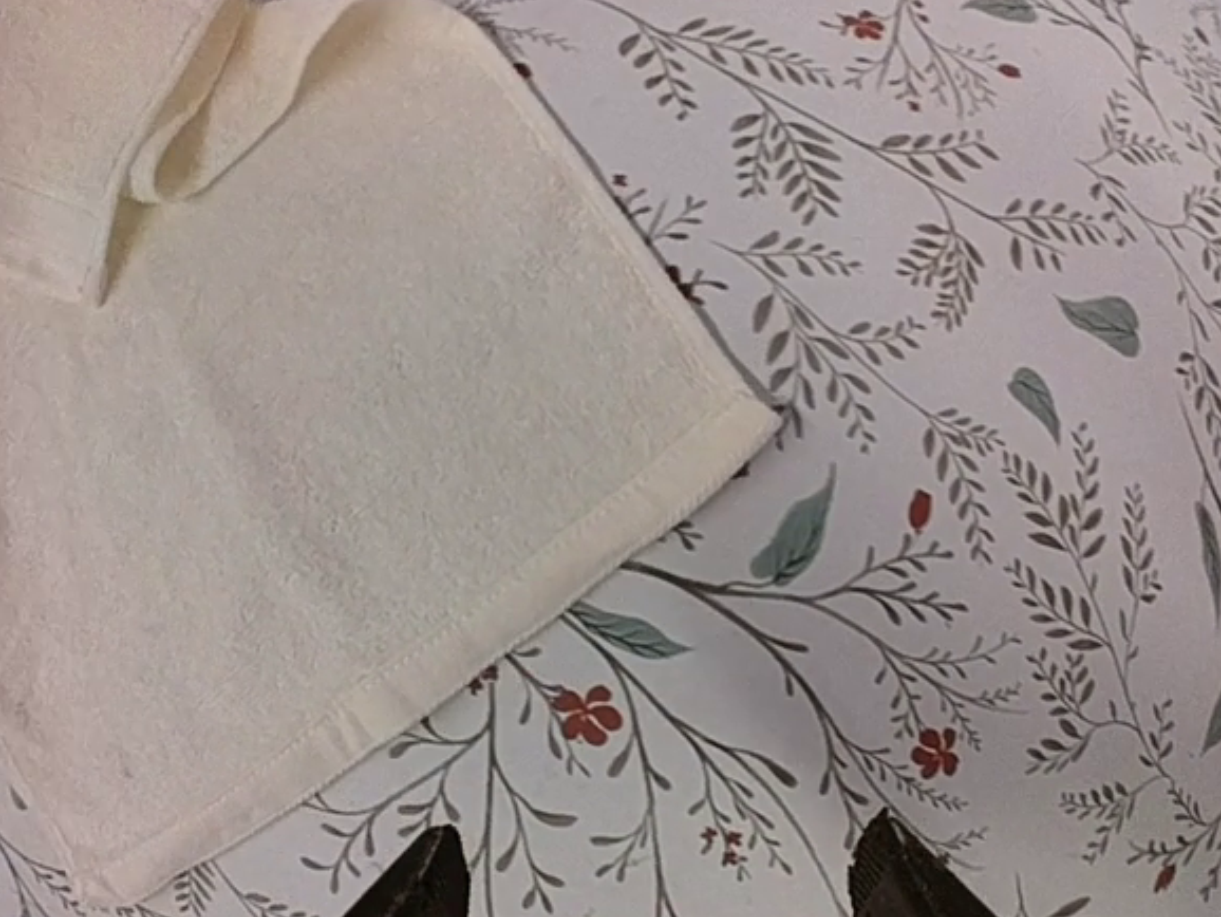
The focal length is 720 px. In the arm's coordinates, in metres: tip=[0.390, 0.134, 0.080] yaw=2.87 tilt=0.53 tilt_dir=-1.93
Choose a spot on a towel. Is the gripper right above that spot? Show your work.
Towel: pixel (341, 381)
Spot straight below the gripper: (644, 738)
Offset right in the image ≈ -0.075 m
Offset up in the image ≈ 0.089 m
Image right, in the arm's axes = (cos(yaw), sin(yaw)) = (cos(2.87), sin(2.87)) = (-0.963, 0.268)
Image up, in the arm's axes = (-sin(yaw), cos(yaw)) = (-0.268, -0.963)
Move = offset right · image right + offset up · image up = -0.075 · (-0.963, 0.268) + 0.089 · (-0.268, -0.963) = (0.048, -0.106) m
Target = tip + move = (0.390, 0.134) + (0.048, -0.106) = (0.438, 0.028) m
Length of the move = √(0.048² + (-0.106)²) = 0.116 m
Lined up (within 0.02 m)? 0.116 ≥ 0.02, so no
